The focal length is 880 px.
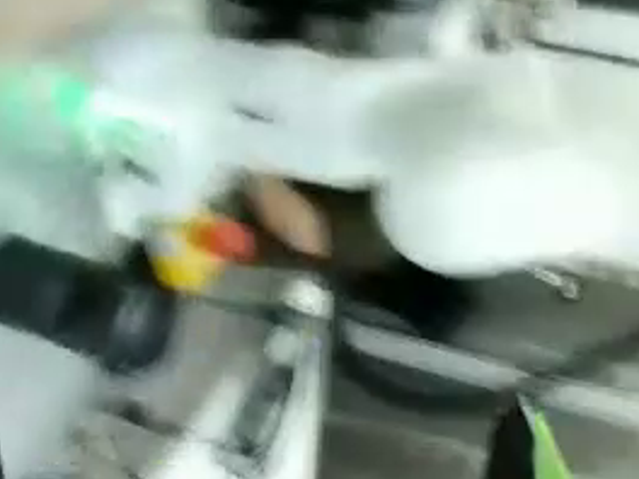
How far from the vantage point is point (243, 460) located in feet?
3.400

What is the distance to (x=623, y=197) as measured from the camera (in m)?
0.574

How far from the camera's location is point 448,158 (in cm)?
61.9

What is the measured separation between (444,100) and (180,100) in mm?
226

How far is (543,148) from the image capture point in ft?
2.027

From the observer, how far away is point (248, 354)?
1.081m

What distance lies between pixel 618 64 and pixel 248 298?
8.442 feet

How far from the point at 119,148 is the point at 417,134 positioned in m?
0.275

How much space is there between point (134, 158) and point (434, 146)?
0.289 metres

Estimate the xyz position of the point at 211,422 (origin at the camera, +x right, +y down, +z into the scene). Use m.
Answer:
(-0.122, 0.213, 1.002)

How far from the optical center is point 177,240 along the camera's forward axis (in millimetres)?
891

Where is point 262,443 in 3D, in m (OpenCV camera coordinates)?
(-0.065, 0.250, 1.052)

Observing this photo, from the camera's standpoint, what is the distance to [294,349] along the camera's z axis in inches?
43.99

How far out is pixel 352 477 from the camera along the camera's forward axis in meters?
3.134

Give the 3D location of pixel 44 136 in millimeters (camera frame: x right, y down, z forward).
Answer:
(-237, -89, 732)

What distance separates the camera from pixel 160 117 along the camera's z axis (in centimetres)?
75.0

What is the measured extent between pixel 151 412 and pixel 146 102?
40.1cm
